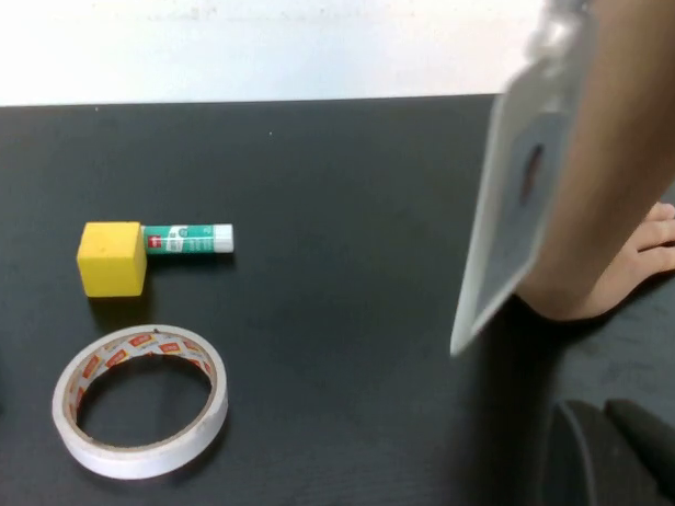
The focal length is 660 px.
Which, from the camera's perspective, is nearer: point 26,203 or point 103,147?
point 26,203

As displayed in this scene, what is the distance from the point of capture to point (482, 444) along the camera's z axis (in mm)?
381

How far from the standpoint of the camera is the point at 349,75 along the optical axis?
0.680 meters

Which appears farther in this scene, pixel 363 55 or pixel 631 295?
pixel 363 55

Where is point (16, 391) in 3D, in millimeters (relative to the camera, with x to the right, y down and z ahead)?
(-192, 83, 396)

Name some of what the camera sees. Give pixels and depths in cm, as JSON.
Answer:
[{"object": "tape roll", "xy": [140, 400], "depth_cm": 39.1}]

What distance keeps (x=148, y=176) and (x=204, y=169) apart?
4.7cm

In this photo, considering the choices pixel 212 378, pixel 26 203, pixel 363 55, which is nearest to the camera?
pixel 212 378

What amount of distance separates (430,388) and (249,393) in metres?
0.111

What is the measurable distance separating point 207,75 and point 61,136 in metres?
0.152

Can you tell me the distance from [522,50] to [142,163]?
39.9 cm

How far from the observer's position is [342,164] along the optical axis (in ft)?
1.939

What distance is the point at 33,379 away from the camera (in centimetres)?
40.3

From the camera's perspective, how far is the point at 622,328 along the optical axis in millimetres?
454

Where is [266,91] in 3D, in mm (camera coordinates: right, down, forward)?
(-72, -166, 680)

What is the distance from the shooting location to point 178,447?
347 mm

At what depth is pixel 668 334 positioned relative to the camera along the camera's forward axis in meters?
0.451

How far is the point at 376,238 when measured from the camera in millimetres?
516
